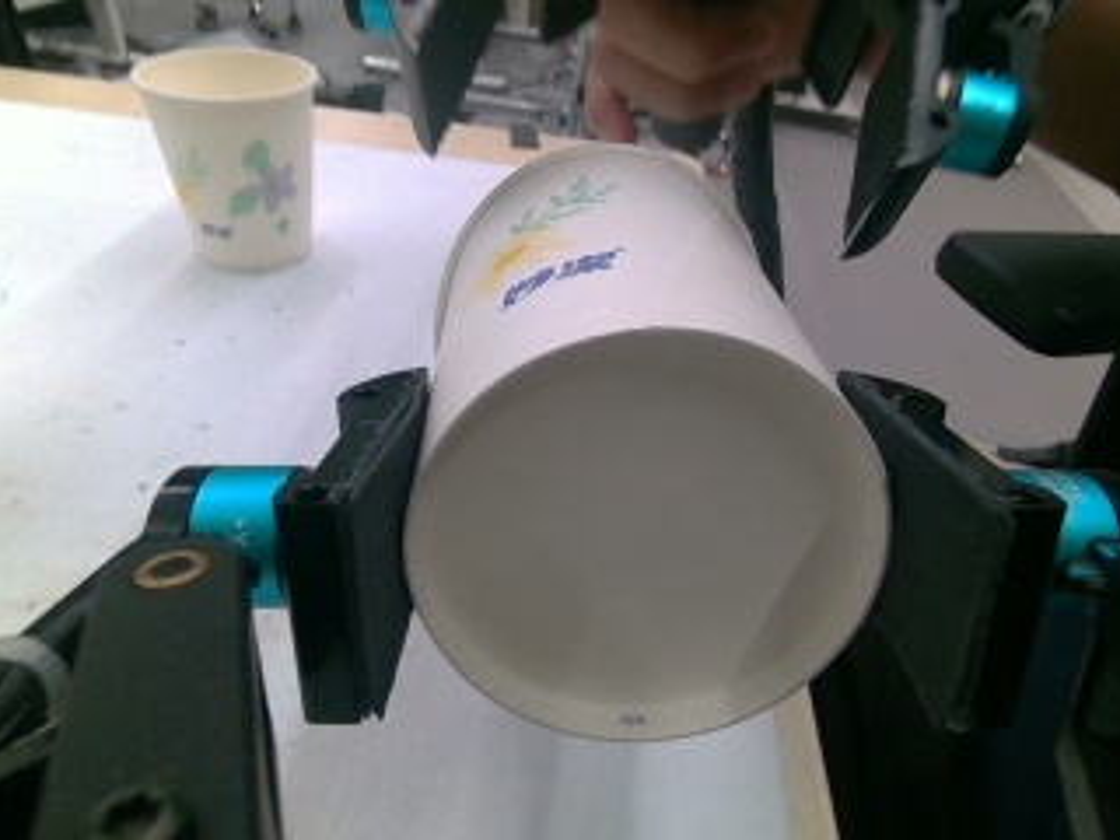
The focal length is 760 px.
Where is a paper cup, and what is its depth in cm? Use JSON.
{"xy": [194, 99], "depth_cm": 29.4}
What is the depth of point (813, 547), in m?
0.078
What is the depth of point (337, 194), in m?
0.424
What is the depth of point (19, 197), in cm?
38.4
